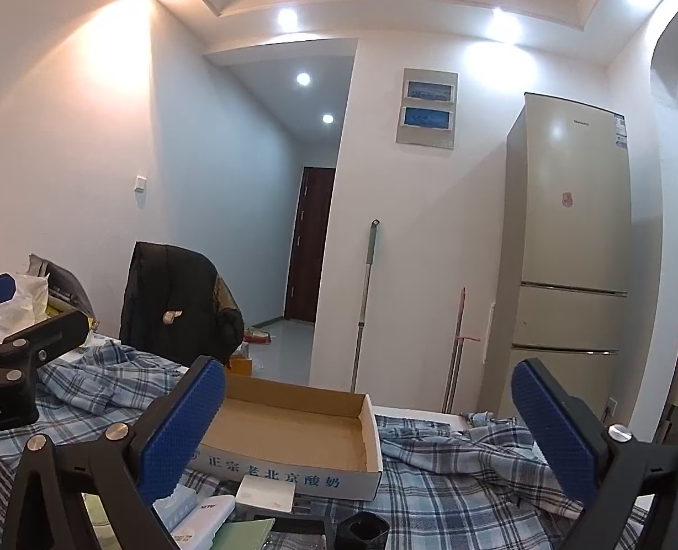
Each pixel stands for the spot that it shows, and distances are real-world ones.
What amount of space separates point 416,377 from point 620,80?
2.192m

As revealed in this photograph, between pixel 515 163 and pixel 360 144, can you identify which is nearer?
pixel 515 163

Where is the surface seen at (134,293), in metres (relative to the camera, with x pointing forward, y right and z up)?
(1.424, -0.989, -0.099)

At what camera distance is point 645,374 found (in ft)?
3.414

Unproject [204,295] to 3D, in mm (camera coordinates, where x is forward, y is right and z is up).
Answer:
(1524, -639, -100)

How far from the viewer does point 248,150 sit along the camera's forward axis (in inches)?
124.73

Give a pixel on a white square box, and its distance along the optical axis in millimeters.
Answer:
[265, 494], 245 millimeters

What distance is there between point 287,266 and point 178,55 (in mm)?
3215

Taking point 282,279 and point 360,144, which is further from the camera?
point 282,279

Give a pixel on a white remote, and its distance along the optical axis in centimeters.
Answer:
(204, 526), 18.1 centimeters

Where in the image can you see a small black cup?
(364, 538)

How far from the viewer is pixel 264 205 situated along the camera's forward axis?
12.351ft

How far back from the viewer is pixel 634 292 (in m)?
1.230

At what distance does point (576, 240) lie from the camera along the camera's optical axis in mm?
1091

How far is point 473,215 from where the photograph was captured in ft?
5.427

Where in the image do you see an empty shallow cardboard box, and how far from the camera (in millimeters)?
(290,425), 409 millimeters

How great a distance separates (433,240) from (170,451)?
173.4cm

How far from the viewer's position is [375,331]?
5.795 ft

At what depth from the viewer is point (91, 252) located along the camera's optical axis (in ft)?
5.209

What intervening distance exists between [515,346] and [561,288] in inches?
11.46

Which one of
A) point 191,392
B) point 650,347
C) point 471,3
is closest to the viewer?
point 191,392
